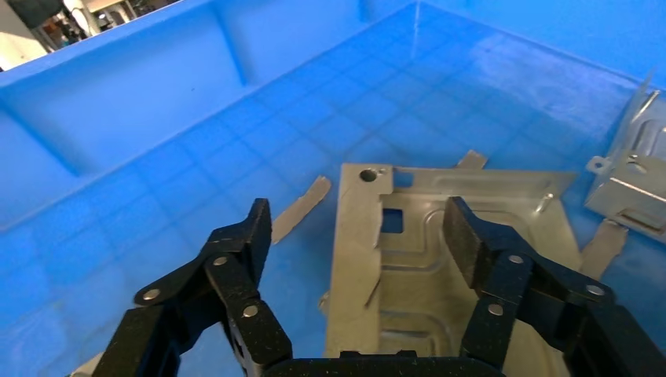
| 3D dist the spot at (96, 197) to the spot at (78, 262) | 0.05 m |
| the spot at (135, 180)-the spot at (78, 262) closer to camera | the spot at (78, 262) |
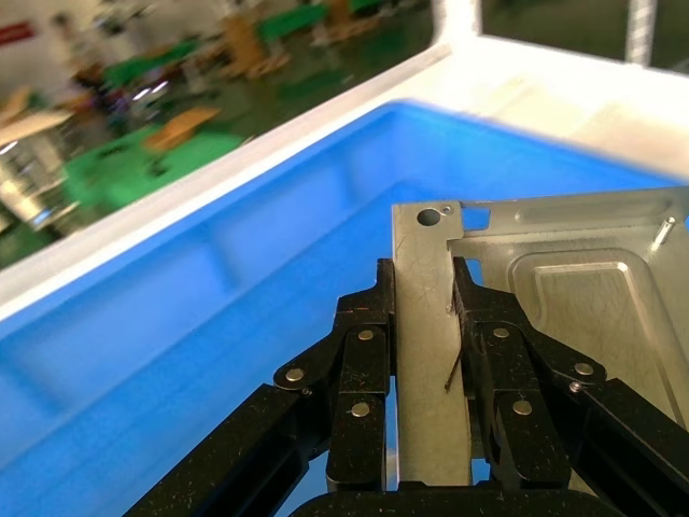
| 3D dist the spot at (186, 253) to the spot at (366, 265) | 0.13 m |
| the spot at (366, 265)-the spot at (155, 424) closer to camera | the spot at (155, 424) |
